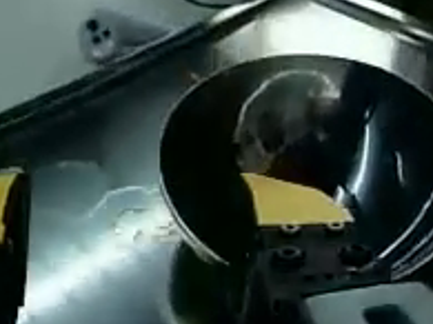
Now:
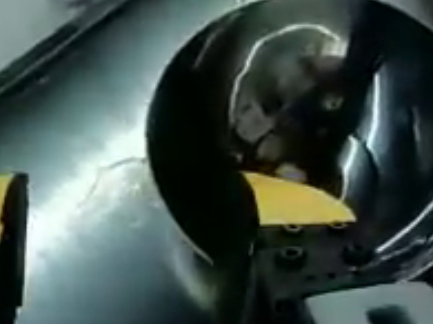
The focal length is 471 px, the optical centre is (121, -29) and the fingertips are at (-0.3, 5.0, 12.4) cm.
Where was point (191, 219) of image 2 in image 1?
[195, 223]
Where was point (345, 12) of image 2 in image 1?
[348, 69]
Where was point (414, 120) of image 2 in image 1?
[397, 163]
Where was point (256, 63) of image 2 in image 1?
[262, 99]
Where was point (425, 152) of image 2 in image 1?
[410, 188]
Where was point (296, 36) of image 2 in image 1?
[300, 79]
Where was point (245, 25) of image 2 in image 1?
[258, 74]
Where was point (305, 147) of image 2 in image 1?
[301, 177]
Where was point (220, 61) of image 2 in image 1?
[228, 103]
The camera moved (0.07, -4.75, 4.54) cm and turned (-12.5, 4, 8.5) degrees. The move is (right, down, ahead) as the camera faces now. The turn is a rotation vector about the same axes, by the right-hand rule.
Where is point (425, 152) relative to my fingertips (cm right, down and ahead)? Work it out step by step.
Same point in image 1: (410, 188)
Lens distortion: noticeable, but triangulation still works here
Without the rotation = (410, 188) rotated by (12.5, -4, -8.5) degrees = (369, 30)
Shift in y = 30 − 152 = -122 px
Pixels from centre = 30 − (-29) = 59 px
Depth = (focal length × move down − pixels from centre × move ahead) / shift = (471 × (-4.75) − 59 × 4.54) / (-122) = (-2237.25 − 267.86) / (-122) = -2505.11 / (-122) = 20.5 cm
Right of the camera ≈ 16.7 cm
Down from the camera ≈ 10.0 cm
Offset = (right, down, depth) − fingertips = (16.7, 10.0, 20.5) − (-0.3, 5.0, 12.4) = (17.0, 5.0, 8.1) cm
Would the fingertips close on that exact spot? no
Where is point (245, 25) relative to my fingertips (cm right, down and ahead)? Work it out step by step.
Same point in image 1: (258, 74)
Lens distortion: small
Without the rotation = (258, 74) rotated by (12.5, -4, -8.5) degrees = (226, -49)
Shift in y = -49 − 25 = -74 px
Pixels from centre = -49 − (-29) = -20 px
Depth = (focal length × move down − pixels from centre × move ahead) / shift = (471 × (-4.75) − (-20) × 4.54) / (-74) = (-2237.25 − (-90.8)) / (-74) = -2146.45 / (-74) = 29.0 cm
Right of the camera ≈ 7.9 cm
Down from the camera ≈ 3.5 cm
Offset = (right, down, depth) − fingertips = (7.9, 3.5, 29.0) − (-0.3, 5.0, 12.4) = (8.2, -1.5, 16.6) cm
Would the fingertips close on that exact spot? no
